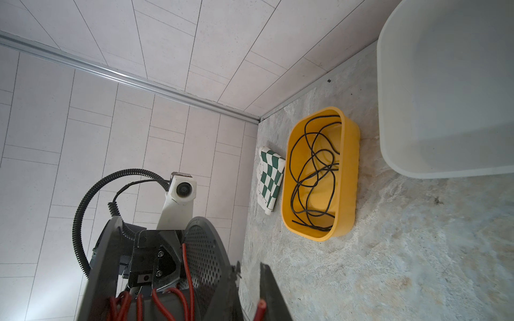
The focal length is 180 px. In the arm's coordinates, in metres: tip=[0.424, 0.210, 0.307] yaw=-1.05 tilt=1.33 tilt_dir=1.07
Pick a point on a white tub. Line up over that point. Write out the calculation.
White tub: pixel (445, 47)
Going straight down, the gripper lands at: (477, 276)
Error right in the image ≈ 0.087 m, after correcting for the viewing angle (in raw pixels, the point is left of the landing spot)
Error up in the image ≈ 0.264 m
Image right, in the arm's axes = (cos(yaw), sin(yaw)) = (cos(-1.05), sin(-1.05)) = (0.498, -0.867)
Image up, in the arm's axes = (-sin(yaw), cos(yaw)) = (0.867, 0.498)
Move = error right · image right + error up · image up = 0.087 · (0.498, -0.867) + 0.264 · (0.867, 0.498) = (0.272, 0.056) m
Target = tip + move = (0.424, 0.210) + (0.272, 0.056) = (0.696, 0.266) m
Length of the move = √(0.272² + 0.056²) = 0.278 m
Lined up to begin with (within 0.02 m)? 0.278 ≥ 0.02, so no
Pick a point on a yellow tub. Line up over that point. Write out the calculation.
Yellow tub: pixel (343, 134)
Going straight down, the gripper lands at: (477, 276)
Error right in the image ≈ -0.052 m
Error up in the image ≈ 0.204 m
Image right, in the arm's axes = (cos(yaw), sin(yaw)) = (cos(-1.05), sin(-1.05)) = (0.498, -0.867)
Image up, in the arm's axes = (-sin(yaw), cos(yaw)) = (0.867, 0.498)
Move = error right · image right + error up · image up = -0.052 · (0.498, -0.867) + 0.204 · (0.867, 0.498) = (0.151, 0.147) m
Target = tip + move = (0.424, 0.210) + (0.151, 0.147) = (0.575, 0.357) m
Length of the move = √(0.151² + 0.147²) = 0.211 m
Lined up to begin with (within 0.02 m)? 0.211 ≥ 0.02, so no
